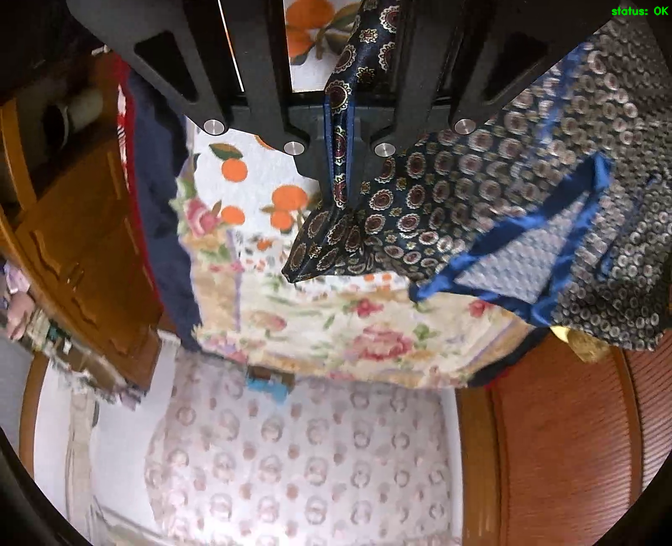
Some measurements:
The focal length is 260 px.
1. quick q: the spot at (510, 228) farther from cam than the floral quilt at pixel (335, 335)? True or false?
False
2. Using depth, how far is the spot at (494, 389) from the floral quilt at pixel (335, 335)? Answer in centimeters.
89.5 centimetres
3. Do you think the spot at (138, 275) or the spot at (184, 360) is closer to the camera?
The spot at (138, 275)
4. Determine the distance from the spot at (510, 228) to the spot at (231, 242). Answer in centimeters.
58.0 centimetres
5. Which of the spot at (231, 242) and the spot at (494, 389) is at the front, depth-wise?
The spot at (231, 242)
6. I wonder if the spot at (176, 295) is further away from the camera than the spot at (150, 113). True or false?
True
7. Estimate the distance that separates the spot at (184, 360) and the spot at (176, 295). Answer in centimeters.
114.7 centimetres
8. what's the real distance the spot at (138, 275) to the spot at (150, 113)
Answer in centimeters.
127.9 centimetres
